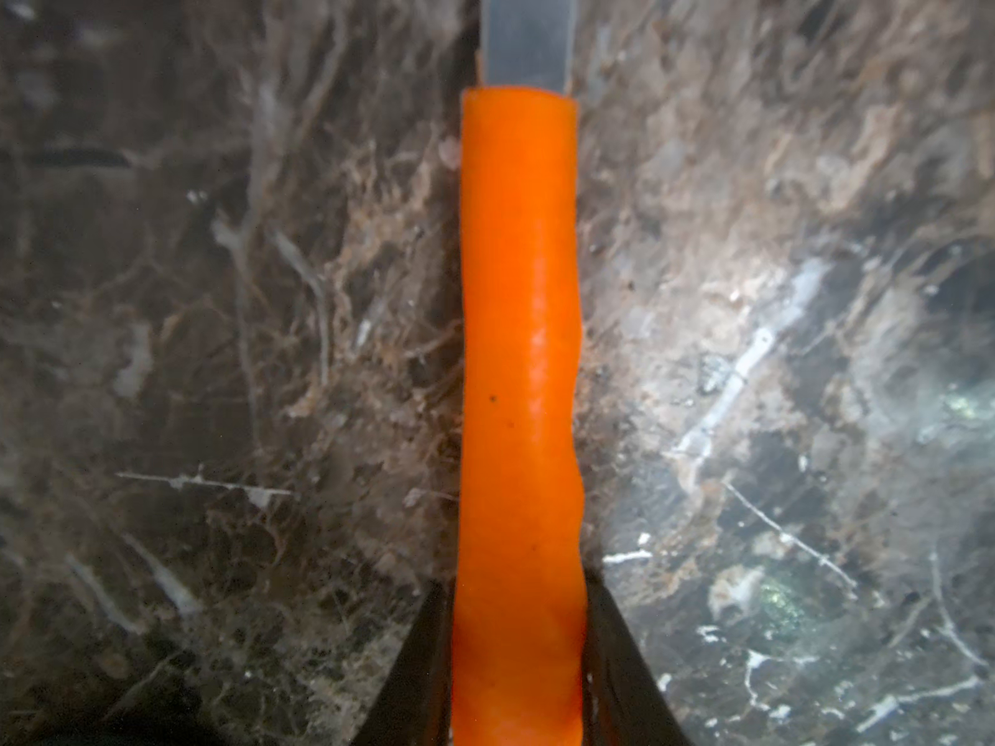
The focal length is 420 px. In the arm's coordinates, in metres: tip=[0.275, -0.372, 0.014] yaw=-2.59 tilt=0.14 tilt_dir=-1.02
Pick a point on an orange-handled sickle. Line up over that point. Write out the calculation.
Orange-handled sickle: at (518, 630)
Where the gripper would land: (516, 608)
Error right in the image: about 0.001 m
Error up in the image: about 0.015 m (measured parallel to the ground, though from here the point appears below the landing spot)
Image right, in the arm's axes = (cos(yaw), sin(yaw)) = (cos(-2.59), sin(-2.59)) = (-0.852, -0.524)
Image up, in the arm's axes = (-sin(yaw), cos(yaw)) = (0.524, -0.852)
Move = error right * image right + error up * image up = 0.001 * (-0.852, -0.524) + 0.015 * (0.524, -0.852) = (0.007, -0.013) m
Goal = tip + move = (0.275, -0.372) + (0.007, -0.013) = (0.282, -0.385) m
Distance to move = sqrt(0.007^2 + (-0.013)^2) = 0.015 m
Lined up already (within 0.02 m)? 0.015 < 0.02, so yes
